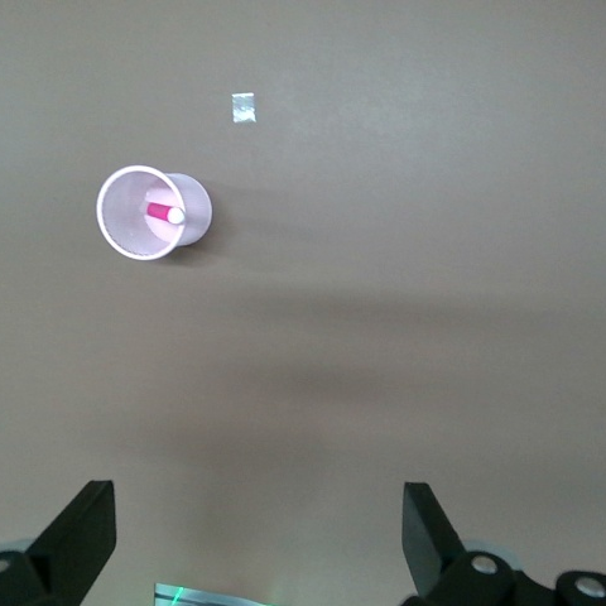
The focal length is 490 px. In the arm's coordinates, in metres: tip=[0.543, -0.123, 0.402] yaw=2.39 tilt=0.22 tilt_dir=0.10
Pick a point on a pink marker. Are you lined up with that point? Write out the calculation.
Pink marker: pixel (163, 212)
Where the gripper would land: (334, 272)
Error right in the image ≈ -0.190 m
Error up in the image ≈ 0.072 m
Image right, in the arm's axes = (cos(yaw), sin(yaw)) = (cos(2.39), sin(2.39)) = (-0.731, 0.683)
Image up, in the arm's axes = (-sin(yaw), cos(yaw)) = (-0.683, -0.731)
Move = error right × image right + error up × image up = -0.190 × (-0.731, 0.683) + 0.072 × (-0.683, -0.731) = (0.090, -0.182) m
Target = tip + move = (0.543, -0.123) + (0.090, -0.182) = (0.633, -0.305) m
Length of the move = √(0.090² + (-0.182)²) = 0.203 m
Lined up (within 0.02 m)? 0.203 ≥ 0.02, so no
